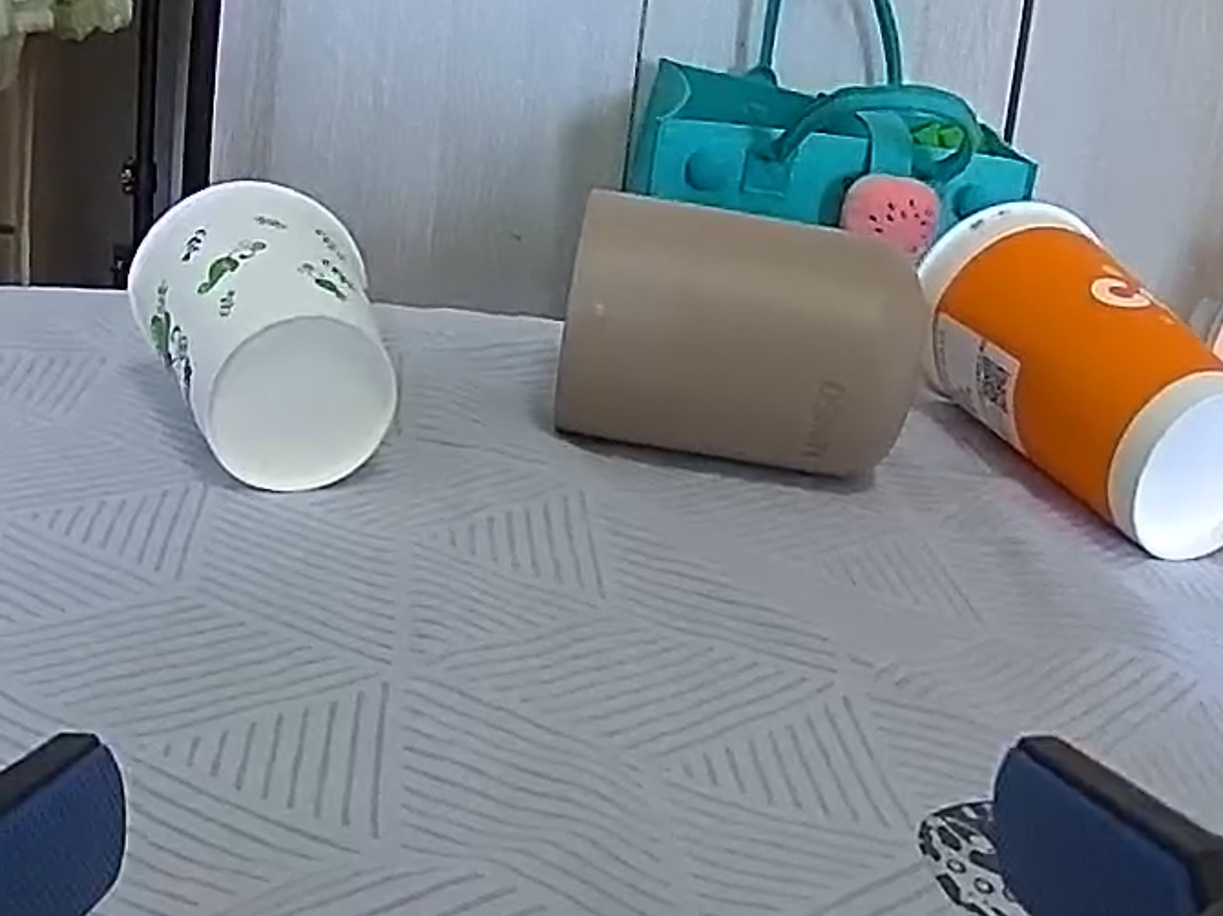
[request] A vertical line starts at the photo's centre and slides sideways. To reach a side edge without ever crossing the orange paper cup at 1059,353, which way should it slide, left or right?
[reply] left
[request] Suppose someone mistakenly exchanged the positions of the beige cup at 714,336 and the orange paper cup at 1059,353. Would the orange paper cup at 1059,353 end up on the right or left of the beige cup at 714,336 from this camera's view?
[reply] left
